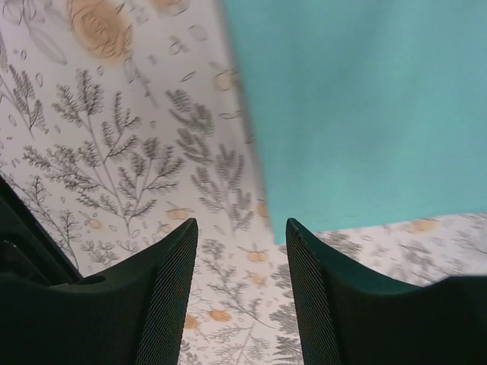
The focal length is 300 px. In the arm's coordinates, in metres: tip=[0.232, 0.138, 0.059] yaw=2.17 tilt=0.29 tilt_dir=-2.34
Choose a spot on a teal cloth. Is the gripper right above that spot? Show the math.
Teal cloth: pixel (366, 90)
Going straight down, the gripper lands at: (246, 175)
Gap right in the picture ≈ 0.061 m
Gap up in the picture ≈ 0.055 m
Picture right, in the arm's axes = (cos(yaw), sin(yaw)) = (cos(2.17), sin(2.17)) = (-0.564, 0.826)
Picture up, in the arm's axes = (-sin(yaw), cos(yaw)) = (-0.826, -0.564)
Move = gap right × picture right + gap up × picture up = 0.061 × (-0.564, 0.826) + 0.055 × (-0.826, -0.564) = (-0.080, 0.019) m
Target = tip + move = (0.232, 0.138) + (-0.080, 0.019) = (0.152, 0.157) m
Length of the move = √((-0.080)² + 0.019²) = 0.082 m
Lined up (within 0.02 m)? 0.082 ≥ 0.02, so no
